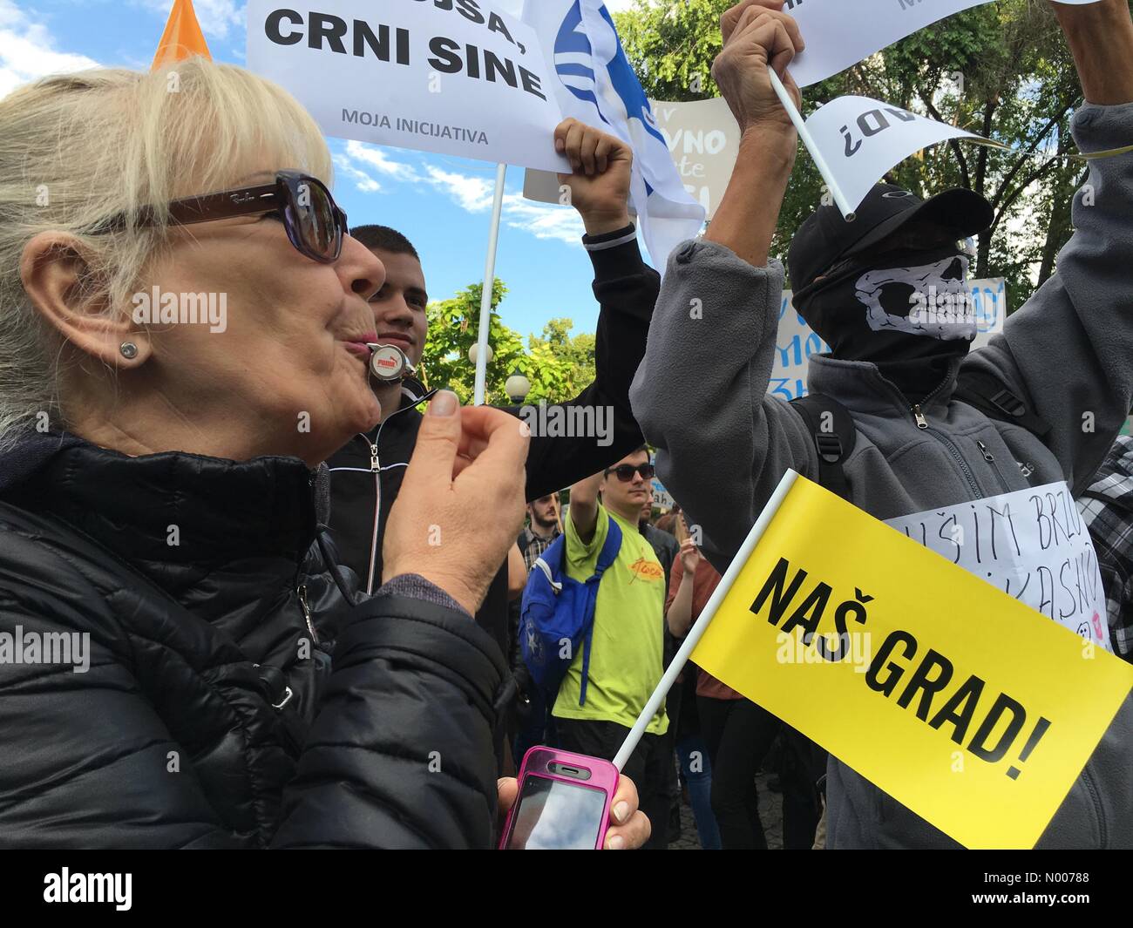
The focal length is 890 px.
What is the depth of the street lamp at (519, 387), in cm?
768.0
